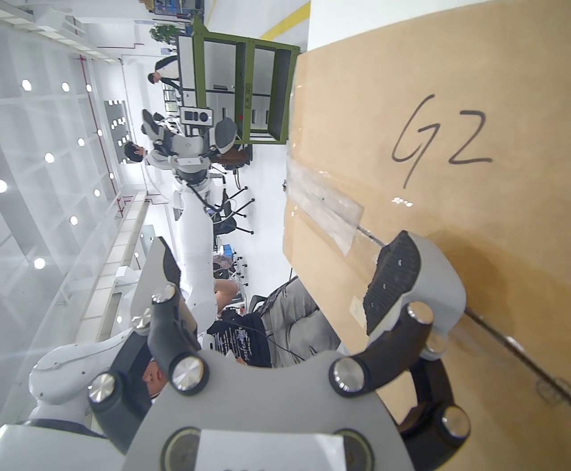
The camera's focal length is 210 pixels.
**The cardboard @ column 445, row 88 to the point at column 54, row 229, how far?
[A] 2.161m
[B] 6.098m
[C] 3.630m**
[B] 6.098m

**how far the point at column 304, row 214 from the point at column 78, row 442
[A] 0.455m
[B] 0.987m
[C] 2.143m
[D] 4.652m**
[A] 0.455m

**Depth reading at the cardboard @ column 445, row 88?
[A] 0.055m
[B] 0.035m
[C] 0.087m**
[C] 0.087m

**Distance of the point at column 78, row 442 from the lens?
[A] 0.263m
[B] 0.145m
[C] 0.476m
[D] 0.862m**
[A] 0.263m

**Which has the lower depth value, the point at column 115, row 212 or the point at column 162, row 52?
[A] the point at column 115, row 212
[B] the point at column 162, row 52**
[B] the point at column 162, row 52

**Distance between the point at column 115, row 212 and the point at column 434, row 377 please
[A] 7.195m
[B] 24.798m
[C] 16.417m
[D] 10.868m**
[A] 7.195m

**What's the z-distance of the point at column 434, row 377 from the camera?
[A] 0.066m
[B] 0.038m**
[A] 0.066m

